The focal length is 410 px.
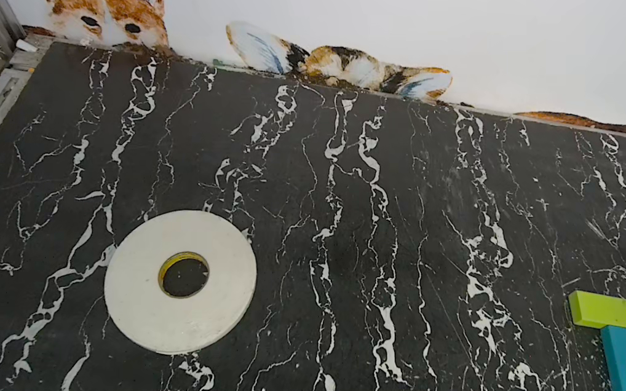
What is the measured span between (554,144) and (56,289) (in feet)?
1.85

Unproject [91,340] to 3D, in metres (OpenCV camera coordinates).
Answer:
(-0.172, 0.108, 0.359)

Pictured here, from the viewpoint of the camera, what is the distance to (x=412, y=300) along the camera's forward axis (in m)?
0.39

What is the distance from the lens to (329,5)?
481mm

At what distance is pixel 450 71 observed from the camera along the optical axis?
20.51 inches

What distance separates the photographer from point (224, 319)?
0.36 metres

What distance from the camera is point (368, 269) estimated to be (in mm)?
402

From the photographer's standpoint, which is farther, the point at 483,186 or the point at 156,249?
the point at 483,186

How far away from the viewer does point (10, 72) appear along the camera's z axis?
52.8cm

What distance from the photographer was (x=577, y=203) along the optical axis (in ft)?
1.50

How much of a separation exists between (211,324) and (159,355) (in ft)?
0.14

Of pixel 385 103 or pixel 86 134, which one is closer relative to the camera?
pixel 86 134

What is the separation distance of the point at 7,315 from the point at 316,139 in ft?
1.01

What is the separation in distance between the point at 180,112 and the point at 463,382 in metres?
0.40

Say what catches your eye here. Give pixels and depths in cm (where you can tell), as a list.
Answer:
- lime green block (602, 309): 37.2 cm
- white tape ring (181, 283)

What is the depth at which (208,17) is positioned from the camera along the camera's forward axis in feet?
1.70

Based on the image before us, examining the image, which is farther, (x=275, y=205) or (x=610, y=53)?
(x=610, y=53)

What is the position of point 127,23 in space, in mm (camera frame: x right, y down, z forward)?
(-216, -194, 538)
